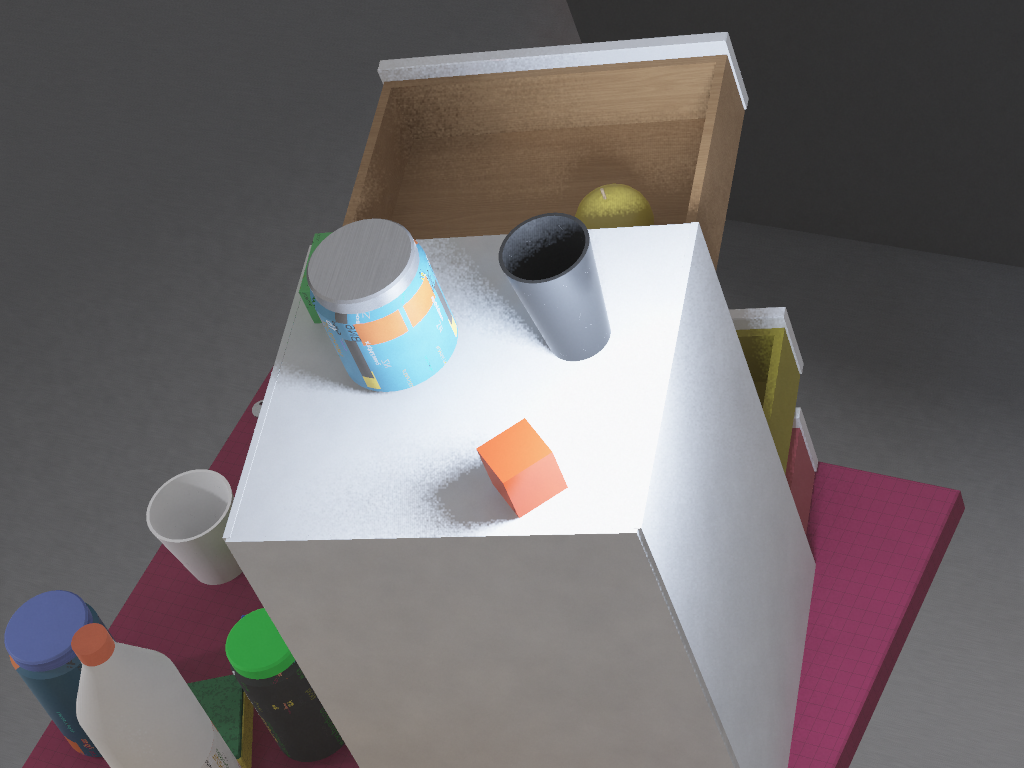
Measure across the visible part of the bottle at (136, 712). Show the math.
True size ~ 8.6 cm
Edges: (93, 742), (184, 681)
Apparent size = sqrt((184 - 93)**2 + (742 - 681)**2) = 110 px
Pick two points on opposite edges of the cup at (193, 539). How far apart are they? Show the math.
True size ~ 9.9 cm
Edges: (185, 472), (198, 579)
Apparent size = sqrt((198 - 185)**2 + (579 - 472)**2) = 108 px
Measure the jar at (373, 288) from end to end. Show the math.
True size ~ 12.7 cm
Edges: (343, 227), (420, 382)
Apparent size = sqrt((420 - 343)**2 + (382 - 227)**2) = 173 px
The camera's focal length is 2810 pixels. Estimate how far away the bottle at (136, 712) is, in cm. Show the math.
Distance from the camera = focal length * true size / apparent size = 2810 * 8.6 / 110 = 219.7 cm
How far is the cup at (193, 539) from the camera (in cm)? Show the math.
Distance from the camera = focal length * true size / apparent size = 2810 * 9.9 / 108 = 257.6 cm
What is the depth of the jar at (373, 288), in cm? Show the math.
Distance from the camera = focal length * true size / apparent size = 2810 * 12.7 / 173 = 206.3 cm
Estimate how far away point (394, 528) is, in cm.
199.6
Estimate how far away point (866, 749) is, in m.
3.277
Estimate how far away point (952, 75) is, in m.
3.443
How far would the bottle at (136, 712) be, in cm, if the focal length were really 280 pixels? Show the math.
Distance from the camera = focal length * true size / apparent size = 280 * 8.6 / 110 = 21.9 cm
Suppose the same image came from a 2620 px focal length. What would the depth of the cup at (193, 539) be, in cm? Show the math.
Distance from the camera = focal length * true size / apparent size = 2620 * 9.9 / 108 = 240.2 cm
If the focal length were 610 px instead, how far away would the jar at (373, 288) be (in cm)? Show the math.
Distance from the camera = focal length * true size / apparent size = 610 * 12.7 / 173 = 44.8 cm
